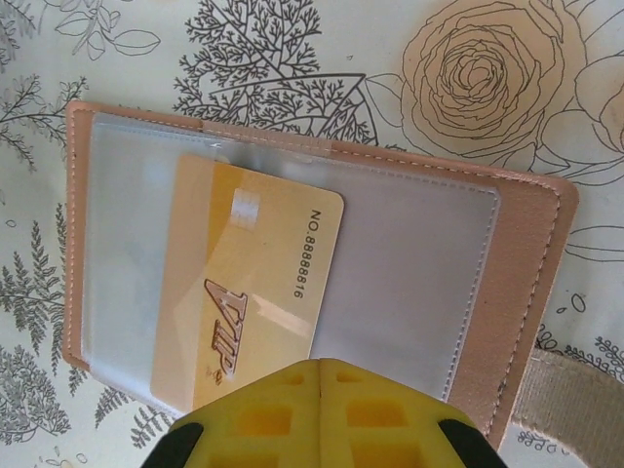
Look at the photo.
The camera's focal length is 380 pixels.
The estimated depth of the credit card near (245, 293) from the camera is 120 mm.
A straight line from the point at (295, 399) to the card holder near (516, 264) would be 62 mm long.
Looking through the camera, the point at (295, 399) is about 71 mm away.
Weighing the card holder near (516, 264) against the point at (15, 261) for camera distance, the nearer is the card holder near (516, 264).
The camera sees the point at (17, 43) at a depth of 150 mm.
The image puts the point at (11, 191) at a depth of 163 mm.
